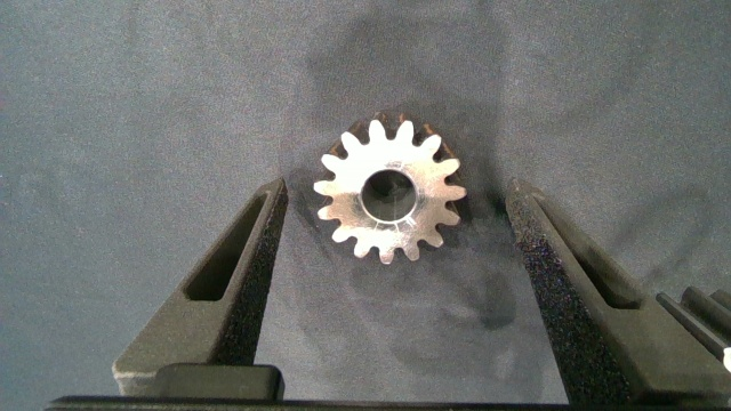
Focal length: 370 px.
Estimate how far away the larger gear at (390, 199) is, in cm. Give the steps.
Real size ~ 3.8 cm
Edges: (381, 122), (397, 248)
Size in pixels = sqrt((397 - 381)**2 + (248 - 122)**2) = 127 px
Depth = focal length * real size / size in pixels = 370 * 3.8 / 127 = 11.1 cm
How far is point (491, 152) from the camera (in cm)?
11.7
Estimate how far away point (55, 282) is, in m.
0.15
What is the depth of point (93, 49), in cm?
11.7
